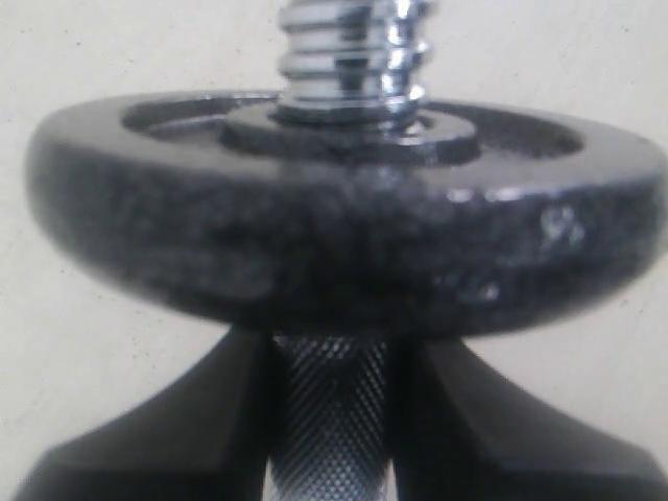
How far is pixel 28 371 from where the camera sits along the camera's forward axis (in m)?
0.178

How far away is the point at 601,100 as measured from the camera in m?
0.203

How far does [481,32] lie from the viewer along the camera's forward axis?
0.202m

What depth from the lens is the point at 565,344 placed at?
0.192 metres

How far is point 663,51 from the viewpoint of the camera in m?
0.206

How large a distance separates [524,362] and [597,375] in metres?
0.028

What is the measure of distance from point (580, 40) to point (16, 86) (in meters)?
0.213

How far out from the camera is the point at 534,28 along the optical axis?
203 mm

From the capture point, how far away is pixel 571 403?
190mm

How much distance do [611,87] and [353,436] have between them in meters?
0.177

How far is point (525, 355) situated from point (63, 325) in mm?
166

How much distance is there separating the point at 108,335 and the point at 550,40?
19.9cm

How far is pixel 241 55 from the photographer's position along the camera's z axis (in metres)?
0.193

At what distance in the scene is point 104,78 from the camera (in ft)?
0.615

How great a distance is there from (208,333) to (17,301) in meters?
0.066

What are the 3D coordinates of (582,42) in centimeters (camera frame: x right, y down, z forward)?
(9.9, -7.3, 20.4)

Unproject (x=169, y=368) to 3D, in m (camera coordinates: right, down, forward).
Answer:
(-0.057, 0.049, 0.181)

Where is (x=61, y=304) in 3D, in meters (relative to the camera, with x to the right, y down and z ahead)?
(-0.094, 0.027, 0.181)
